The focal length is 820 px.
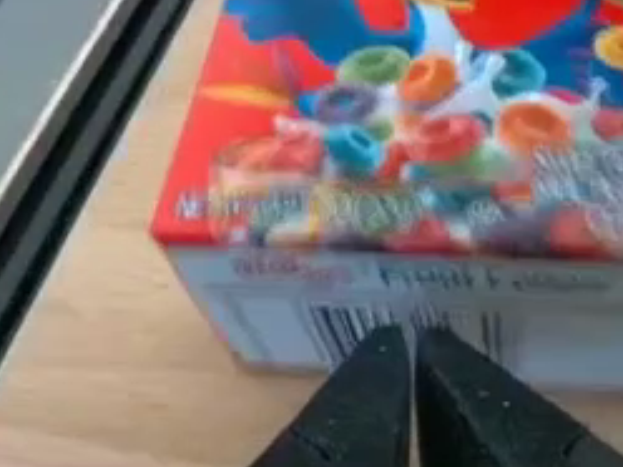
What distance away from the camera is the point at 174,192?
0.115 m

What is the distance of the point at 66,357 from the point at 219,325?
0.128 feet

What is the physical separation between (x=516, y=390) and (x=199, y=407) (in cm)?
7.1

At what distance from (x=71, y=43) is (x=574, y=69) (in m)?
1.590

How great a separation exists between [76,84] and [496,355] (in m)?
0.160

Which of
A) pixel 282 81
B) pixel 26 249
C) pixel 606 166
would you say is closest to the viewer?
pixel 606 166

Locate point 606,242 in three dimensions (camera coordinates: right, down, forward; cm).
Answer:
(3.5, 0.1, 9.6)

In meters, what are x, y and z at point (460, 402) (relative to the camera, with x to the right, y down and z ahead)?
(0.015, 0.017, 0.081)

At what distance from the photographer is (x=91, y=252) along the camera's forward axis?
0.165 meters

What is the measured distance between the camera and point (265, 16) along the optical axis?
0.428ft

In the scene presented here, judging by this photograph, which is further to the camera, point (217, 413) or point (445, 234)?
point (217, 413)

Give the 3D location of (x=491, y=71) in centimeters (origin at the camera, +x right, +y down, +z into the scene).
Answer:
(2.6, -2.3, 11.5)

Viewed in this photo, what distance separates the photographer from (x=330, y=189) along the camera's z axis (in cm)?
11.0

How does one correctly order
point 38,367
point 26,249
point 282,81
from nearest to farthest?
point 282,81
point 38,367
point 26,249

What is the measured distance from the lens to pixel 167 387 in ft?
0.475

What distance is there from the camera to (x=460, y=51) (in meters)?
0.118

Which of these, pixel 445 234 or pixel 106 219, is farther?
pixel 106 219

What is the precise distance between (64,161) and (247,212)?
0.123 meters

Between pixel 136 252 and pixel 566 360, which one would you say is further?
pixel 136 252

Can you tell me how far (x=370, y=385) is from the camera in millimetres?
85

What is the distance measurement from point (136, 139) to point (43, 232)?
4.4 cm

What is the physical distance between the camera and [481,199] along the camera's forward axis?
104mm

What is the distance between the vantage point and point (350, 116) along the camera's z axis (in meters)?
0.116
